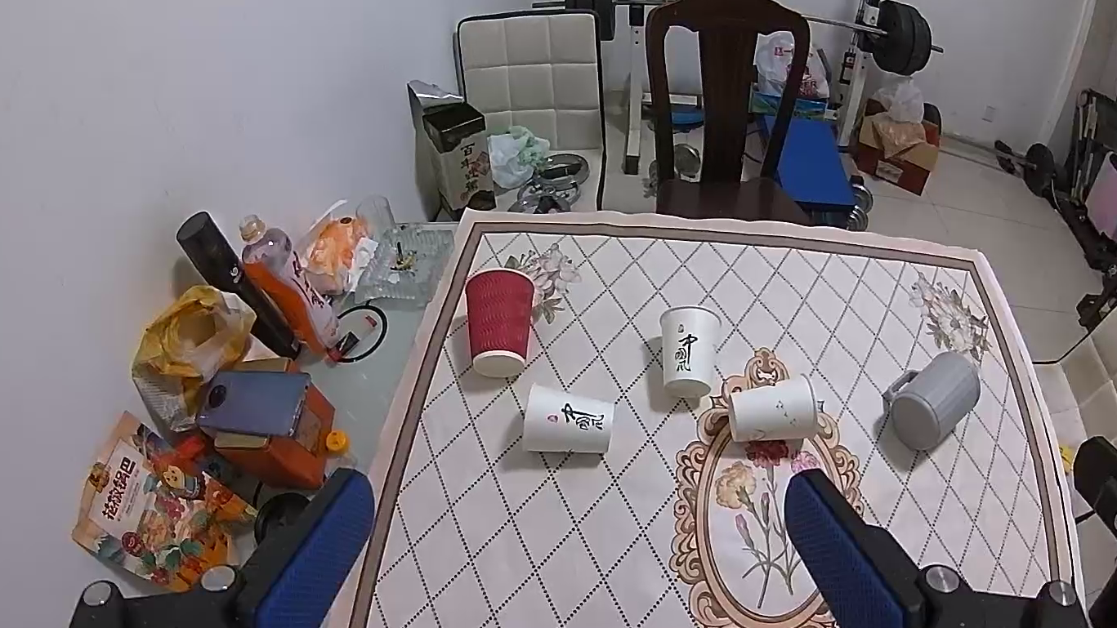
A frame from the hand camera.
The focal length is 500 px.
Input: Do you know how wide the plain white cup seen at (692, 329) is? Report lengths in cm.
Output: 5.8 cm
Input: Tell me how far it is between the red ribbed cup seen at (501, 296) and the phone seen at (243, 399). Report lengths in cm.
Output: 32.4 cm
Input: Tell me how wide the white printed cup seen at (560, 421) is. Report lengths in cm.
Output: 6.0 cm
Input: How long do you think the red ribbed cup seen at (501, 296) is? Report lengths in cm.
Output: 12.9 cm
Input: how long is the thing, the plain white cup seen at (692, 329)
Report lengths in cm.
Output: 10.2 cm
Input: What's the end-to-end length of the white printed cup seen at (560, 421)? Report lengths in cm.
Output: 8.9 cm
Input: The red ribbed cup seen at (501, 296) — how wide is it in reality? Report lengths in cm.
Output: 7.2 cm
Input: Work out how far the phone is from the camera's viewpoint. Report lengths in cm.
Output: 45.5 cm
